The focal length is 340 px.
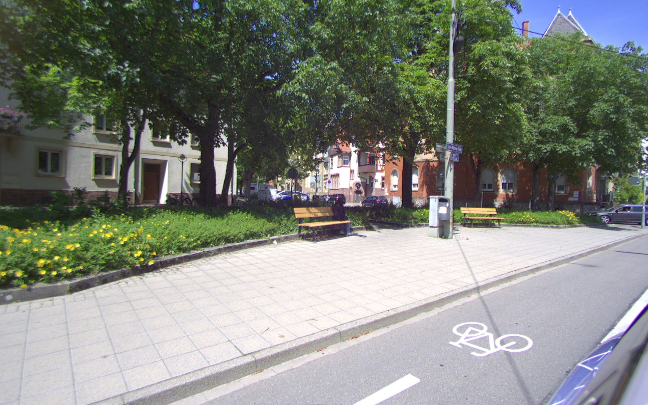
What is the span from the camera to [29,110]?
1648cm

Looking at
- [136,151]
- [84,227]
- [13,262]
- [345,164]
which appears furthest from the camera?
[345,164]

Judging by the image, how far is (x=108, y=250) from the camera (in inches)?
187

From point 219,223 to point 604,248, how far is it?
1201cm

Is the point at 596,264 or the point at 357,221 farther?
the point at 357,221

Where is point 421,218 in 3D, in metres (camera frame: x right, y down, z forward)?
(4.36, 0.83, 14.36)

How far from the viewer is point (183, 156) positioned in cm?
2705

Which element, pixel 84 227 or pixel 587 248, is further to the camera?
pixel 587 248

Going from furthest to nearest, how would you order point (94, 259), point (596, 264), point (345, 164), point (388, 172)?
point (345, 164) > point (388, 172) > point (596, 264) > point (94, 259)

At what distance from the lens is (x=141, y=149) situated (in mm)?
24938

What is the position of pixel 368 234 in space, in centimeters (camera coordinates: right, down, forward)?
(150, 106, 1042)

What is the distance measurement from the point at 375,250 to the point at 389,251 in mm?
324

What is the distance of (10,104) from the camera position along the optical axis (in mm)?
19125

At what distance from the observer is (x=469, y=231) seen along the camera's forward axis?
41.5 feet

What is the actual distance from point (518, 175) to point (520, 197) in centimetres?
221

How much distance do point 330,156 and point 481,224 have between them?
52167mm

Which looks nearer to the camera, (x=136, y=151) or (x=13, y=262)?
(x=13, y=262)

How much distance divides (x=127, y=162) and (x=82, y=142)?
158 inches

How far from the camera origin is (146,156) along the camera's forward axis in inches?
993

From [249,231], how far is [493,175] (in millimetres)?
34563

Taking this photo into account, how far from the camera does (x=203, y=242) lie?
6.73m

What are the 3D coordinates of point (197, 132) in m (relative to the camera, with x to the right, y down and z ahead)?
(-4.17, -2.17, 11.42)

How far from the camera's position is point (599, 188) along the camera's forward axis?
3754cm
